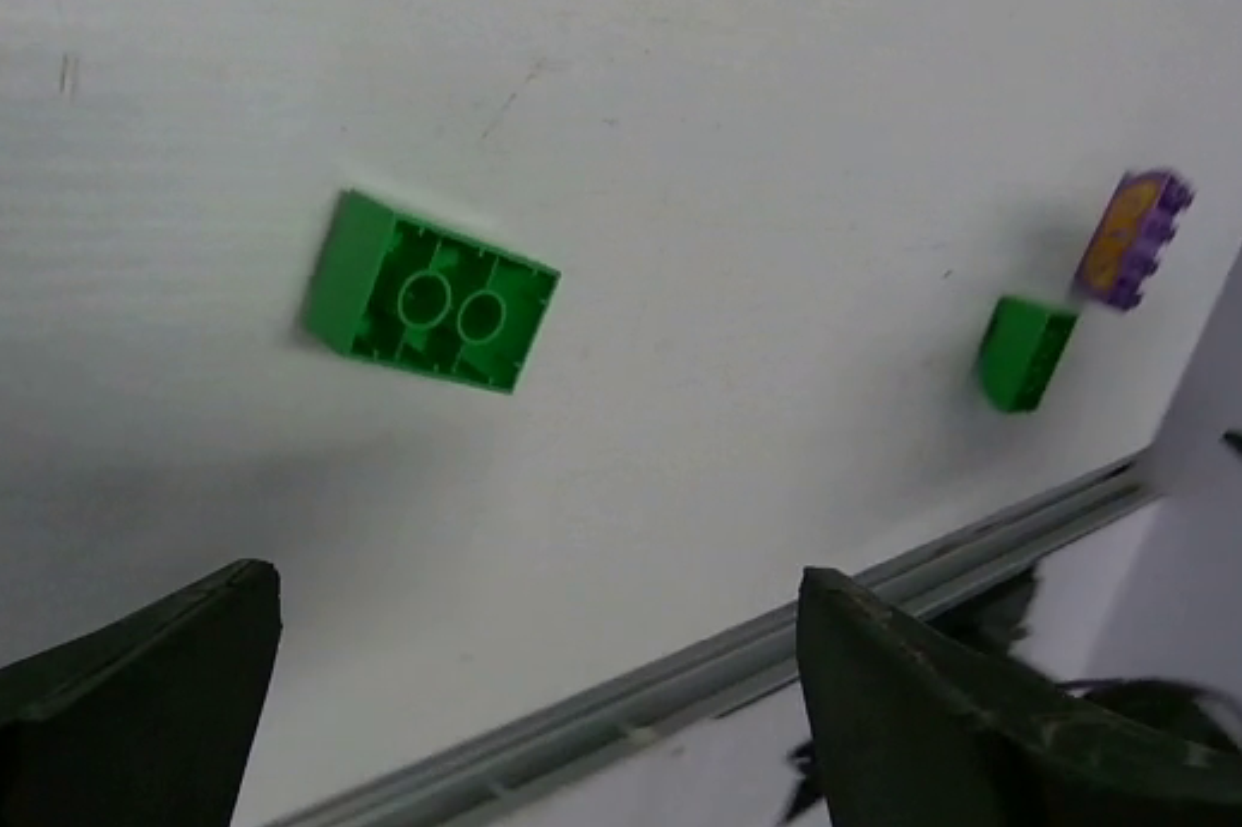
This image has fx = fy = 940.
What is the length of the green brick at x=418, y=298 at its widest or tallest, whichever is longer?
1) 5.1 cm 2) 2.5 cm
1
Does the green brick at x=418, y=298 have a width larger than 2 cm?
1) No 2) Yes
2
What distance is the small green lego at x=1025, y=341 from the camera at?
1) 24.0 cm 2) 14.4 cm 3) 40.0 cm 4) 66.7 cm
3
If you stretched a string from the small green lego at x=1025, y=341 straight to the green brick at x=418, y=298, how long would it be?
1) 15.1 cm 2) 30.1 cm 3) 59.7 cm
2
